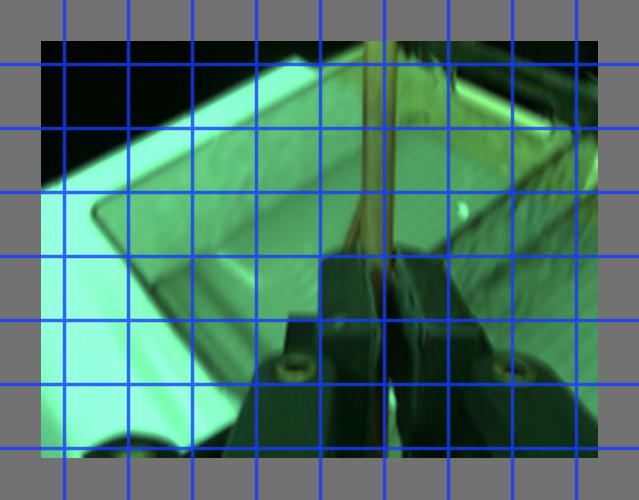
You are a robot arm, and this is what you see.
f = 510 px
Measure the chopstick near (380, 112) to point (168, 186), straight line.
About 9.3 in.
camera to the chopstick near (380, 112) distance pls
The depth is 3.4 in.
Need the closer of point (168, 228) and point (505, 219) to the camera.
Point (505, 219) is closer to the camera.
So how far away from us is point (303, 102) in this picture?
Its depth is about 13.2 in.
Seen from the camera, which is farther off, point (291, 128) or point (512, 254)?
I think point (291, 128).
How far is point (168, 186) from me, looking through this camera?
About 11.8 in.
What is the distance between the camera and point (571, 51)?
It's 47.8 in away.
